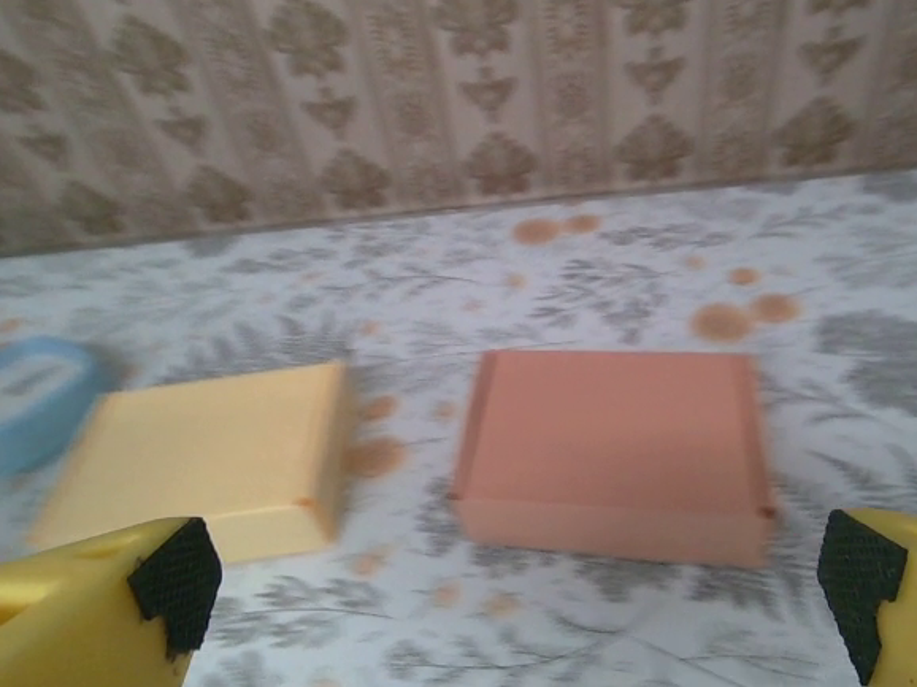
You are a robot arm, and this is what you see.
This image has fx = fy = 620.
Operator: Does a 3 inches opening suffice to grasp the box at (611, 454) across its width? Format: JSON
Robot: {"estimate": false}
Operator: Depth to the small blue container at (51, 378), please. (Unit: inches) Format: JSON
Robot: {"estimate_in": 16.6}
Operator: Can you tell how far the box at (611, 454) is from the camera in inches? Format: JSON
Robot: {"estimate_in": 12.1}
